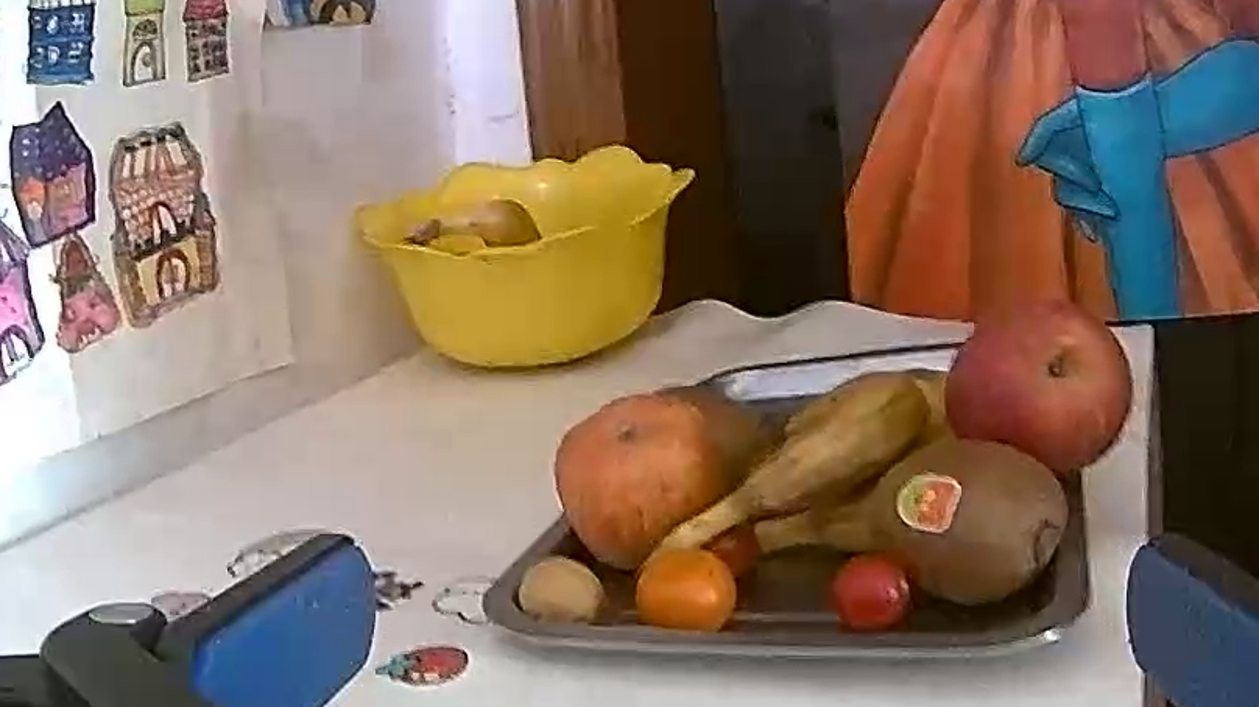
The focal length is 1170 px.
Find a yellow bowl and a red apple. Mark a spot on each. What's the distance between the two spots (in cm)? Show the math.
Yellow bowl: at (528, 265), depth ≈ 68.6 cm
Red apple: at (1036, 385), depth ≈ 41.1 cm
Difference in the image plane ≈ 23.8 cm
Depth difference = 68.6 - 41.1 = 27.5 cm
Distance = sqrt(difference in the image plane^2 + depth difference^2) = sqrt(23.8^2 + 27.5^2) = 36.4 cm
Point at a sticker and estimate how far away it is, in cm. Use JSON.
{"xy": [927, 503], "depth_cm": 37.5}
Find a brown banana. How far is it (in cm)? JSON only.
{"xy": [814, 463], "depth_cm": 41.2}
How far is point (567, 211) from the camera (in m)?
0.85
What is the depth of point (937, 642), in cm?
34.3
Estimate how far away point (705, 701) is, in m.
0.34
